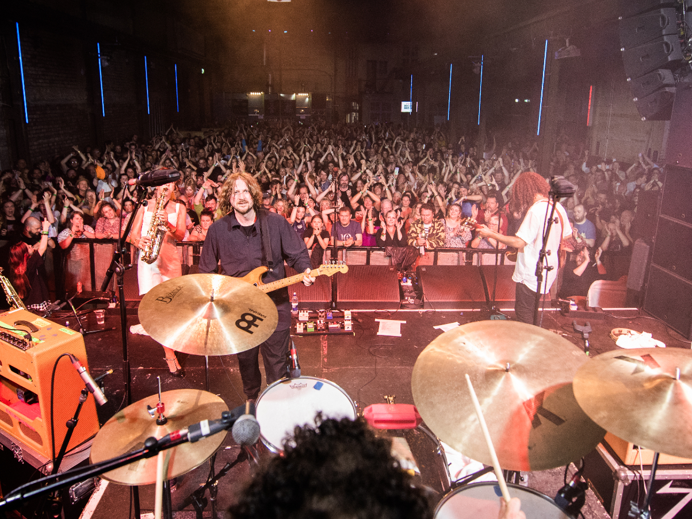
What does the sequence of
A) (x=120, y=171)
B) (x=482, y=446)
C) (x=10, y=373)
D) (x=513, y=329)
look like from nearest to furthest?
(x=482, y=446) < (x=513, y=329) < (x=10, y=373) < (x=120, y=171)

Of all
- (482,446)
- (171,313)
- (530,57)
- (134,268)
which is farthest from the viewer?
(530,57)

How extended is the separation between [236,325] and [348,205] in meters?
6.14

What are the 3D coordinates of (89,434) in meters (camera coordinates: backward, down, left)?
(-3.17, 1.14, 1.67)

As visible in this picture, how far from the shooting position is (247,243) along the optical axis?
357 centimetres

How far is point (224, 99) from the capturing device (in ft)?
103

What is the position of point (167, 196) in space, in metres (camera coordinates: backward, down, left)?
(-4.32, -0.57, 1.61)

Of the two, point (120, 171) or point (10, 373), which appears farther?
point (120, 171)

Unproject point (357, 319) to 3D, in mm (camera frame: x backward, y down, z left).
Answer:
(-5560, 688, -134)

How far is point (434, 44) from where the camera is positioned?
85.1 ft

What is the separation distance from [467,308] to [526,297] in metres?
1.64

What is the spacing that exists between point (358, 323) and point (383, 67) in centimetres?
3035

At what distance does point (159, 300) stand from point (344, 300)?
3532mm

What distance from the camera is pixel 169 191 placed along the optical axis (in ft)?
14.3

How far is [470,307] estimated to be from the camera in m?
5.86

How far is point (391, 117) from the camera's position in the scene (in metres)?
31.6

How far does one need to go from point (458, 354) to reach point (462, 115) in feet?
80.5

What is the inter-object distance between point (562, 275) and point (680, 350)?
447 cm

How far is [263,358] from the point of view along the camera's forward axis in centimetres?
369

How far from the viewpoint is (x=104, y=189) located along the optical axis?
8.97 metres

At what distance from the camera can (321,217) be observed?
666cm

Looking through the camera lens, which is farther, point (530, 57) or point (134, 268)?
point (530, 57)

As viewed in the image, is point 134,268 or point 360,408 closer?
point 360,408
